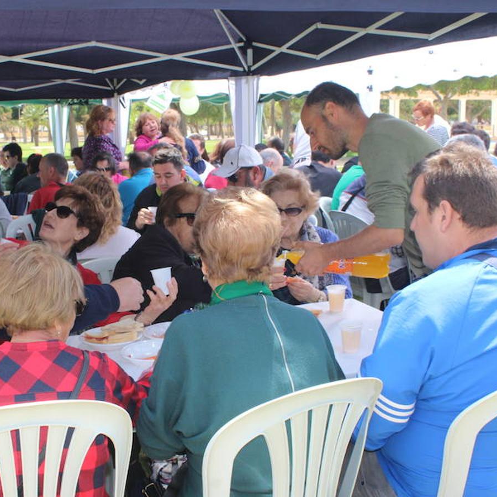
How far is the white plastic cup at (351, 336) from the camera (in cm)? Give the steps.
Edges: (350, 322), (350, 353)
Real size ~ 11.8 cm
Size in the image = 353 - 322 = 31 px
Focal length ~ 610 px
Distance from the camera = focal length * real size / size in the image = 610 * 11.8 / 31 = 232.2 cm
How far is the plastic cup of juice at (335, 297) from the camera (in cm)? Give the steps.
Edges: (336, 284), (336, 312)
Real size ~ 12.9 cm
Size in the image = 312 - 284 = 28 px
Distance from the camera = focal length * real size / size in the image = 610 * 12.9 / 28 = 281.0 cm
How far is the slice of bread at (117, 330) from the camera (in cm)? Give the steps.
Edges: (89, 342), (143, 325)
Real size ~ 23.4 cm
Size in the image = sqrt((143 - 89)**2 + (342 - 325)**2) = 57 px
Distance from the camera = focal length * real size / size in the image = 610 * 23.4 / 57 = 250.4 cm
